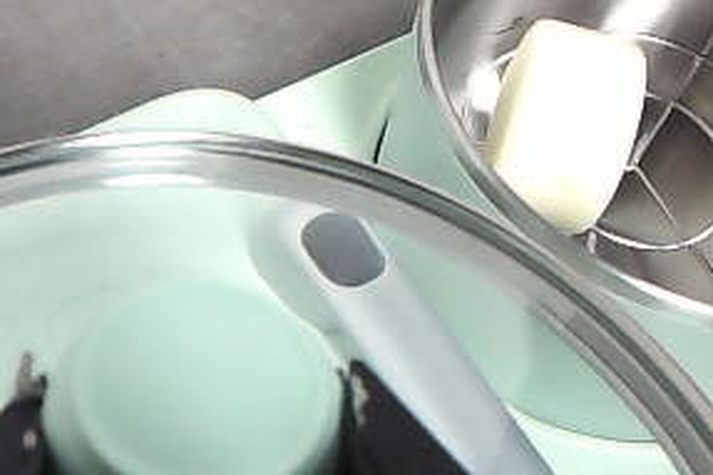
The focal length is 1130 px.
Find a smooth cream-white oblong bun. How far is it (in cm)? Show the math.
Pixel: (567, 123)
Opposite edges: (494, 107), (634, 143)
Size in the image = √((634 − 494)² + (143 − 107)²) = 145 px
True size ≈ 4.1 cm
Depth = focal length × true size / size in the image = 1130 × 4.1 / 145 = 32.0 cm
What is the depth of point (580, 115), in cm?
32.7
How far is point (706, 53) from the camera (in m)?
0.371
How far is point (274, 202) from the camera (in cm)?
18.8
